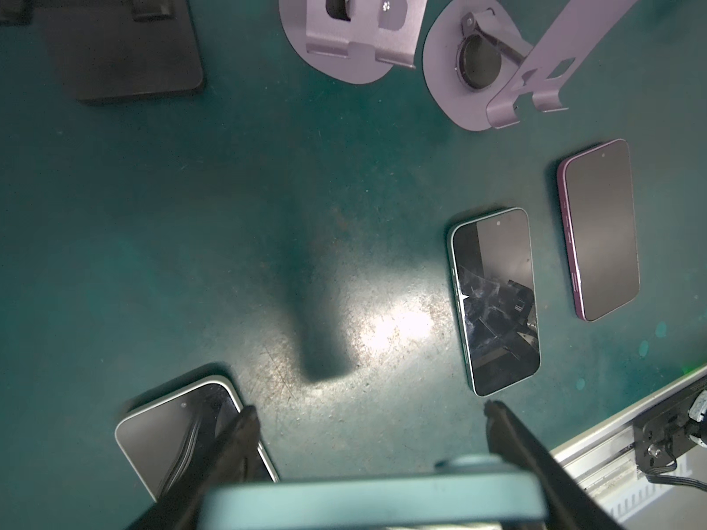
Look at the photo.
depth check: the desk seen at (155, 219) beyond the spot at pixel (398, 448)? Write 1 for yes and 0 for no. 0
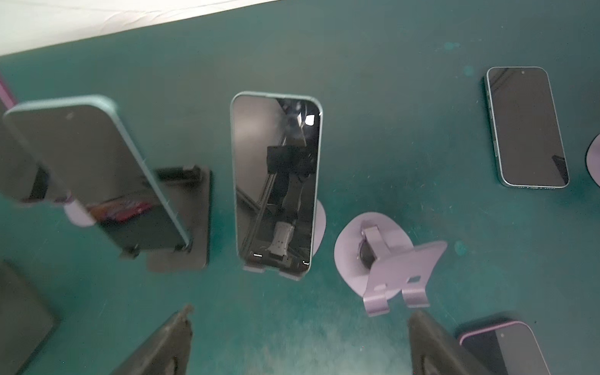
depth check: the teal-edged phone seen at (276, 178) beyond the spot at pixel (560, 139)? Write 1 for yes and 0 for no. 0
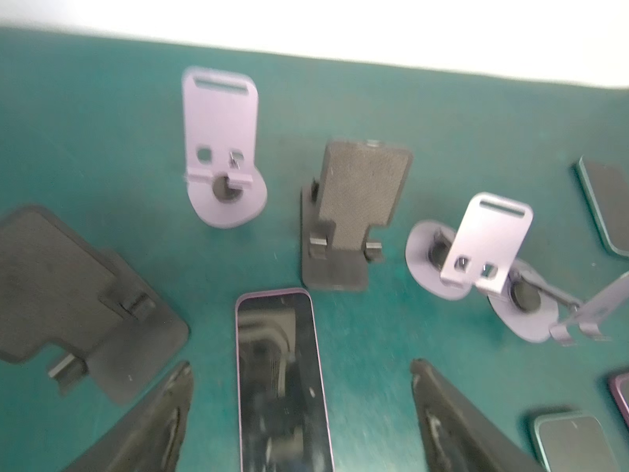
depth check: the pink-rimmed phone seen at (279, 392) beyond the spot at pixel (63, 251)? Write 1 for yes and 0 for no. 1
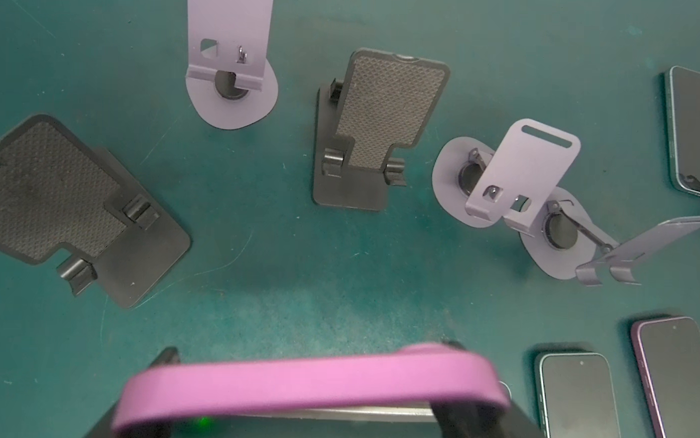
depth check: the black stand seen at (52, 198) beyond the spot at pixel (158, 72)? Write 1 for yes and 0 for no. 0
